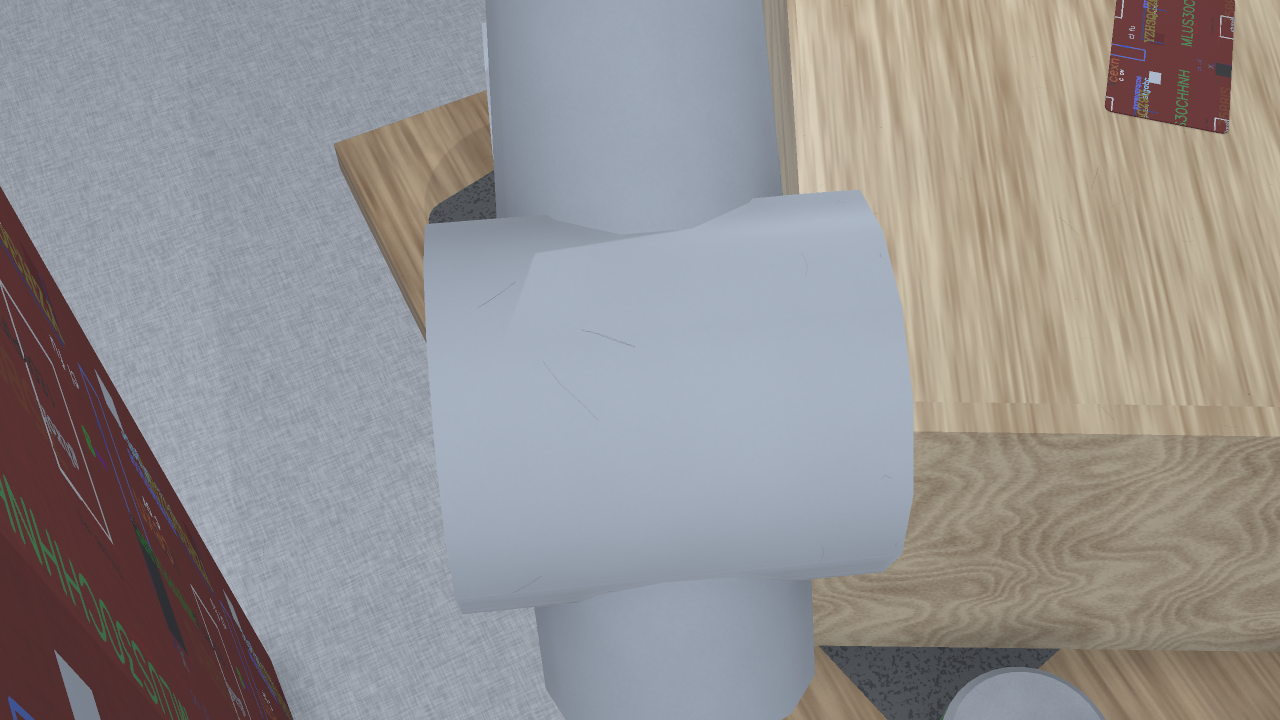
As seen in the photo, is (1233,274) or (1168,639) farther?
(1168,639)

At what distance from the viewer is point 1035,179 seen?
621 mm

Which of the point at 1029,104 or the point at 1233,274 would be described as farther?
the point at 1029,104

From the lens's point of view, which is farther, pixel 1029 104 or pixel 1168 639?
pixel 1168 639

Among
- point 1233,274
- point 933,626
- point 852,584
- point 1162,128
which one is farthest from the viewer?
point 933,626

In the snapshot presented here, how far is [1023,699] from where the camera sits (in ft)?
2.29

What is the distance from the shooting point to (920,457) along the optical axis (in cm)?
57.2

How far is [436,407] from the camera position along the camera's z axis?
26.3 cm

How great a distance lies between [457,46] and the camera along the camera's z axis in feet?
6.43

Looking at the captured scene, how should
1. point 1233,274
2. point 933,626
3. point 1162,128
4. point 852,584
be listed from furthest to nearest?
1. point 933,626
2. point 852,584
3. point 1162,128
4. point 1233,274

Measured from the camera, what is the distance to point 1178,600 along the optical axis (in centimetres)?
69.4

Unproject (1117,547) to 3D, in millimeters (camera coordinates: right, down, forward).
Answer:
(212, 83, 643)

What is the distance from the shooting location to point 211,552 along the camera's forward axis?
156.4 cm

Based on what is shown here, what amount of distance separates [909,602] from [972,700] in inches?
2.21

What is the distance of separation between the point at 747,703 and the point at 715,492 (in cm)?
6.1

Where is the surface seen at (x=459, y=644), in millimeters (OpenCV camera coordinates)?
(-189, 297, 1514)

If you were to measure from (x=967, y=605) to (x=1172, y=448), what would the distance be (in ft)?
0.55

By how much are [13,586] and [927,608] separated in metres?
0.43

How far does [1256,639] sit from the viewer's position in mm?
736

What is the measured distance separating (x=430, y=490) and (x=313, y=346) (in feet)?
0.79

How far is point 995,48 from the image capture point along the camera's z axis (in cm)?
66.1

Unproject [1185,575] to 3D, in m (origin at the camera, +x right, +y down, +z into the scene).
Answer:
(0.252, 0.099, 0.669)

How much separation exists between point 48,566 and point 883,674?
41.5 cm
